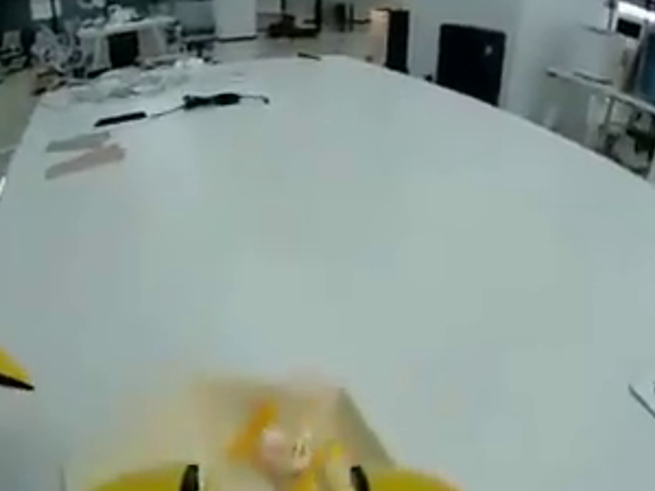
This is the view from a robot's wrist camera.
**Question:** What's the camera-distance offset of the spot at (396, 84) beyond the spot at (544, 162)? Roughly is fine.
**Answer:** 52 centimeters

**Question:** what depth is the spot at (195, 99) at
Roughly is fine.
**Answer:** 103 centimeters

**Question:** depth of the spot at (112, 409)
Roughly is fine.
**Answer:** 31 centimeters

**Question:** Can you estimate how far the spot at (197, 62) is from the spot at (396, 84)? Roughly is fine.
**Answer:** 68 centimeters

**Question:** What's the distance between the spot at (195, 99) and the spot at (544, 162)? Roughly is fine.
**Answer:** 79 centimeters

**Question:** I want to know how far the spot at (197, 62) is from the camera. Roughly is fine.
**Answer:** 145 centimeters

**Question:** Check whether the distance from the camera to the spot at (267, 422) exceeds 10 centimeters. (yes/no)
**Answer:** Yes

